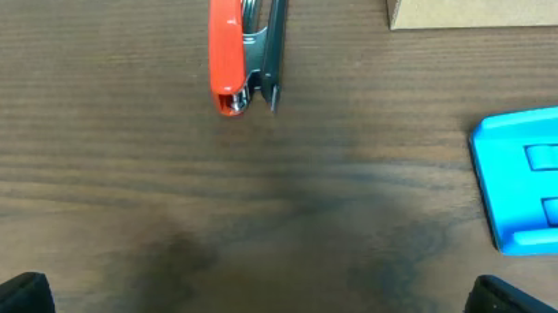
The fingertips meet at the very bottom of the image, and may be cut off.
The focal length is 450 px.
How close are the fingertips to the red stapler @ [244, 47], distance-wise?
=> 13.0 centimeters.
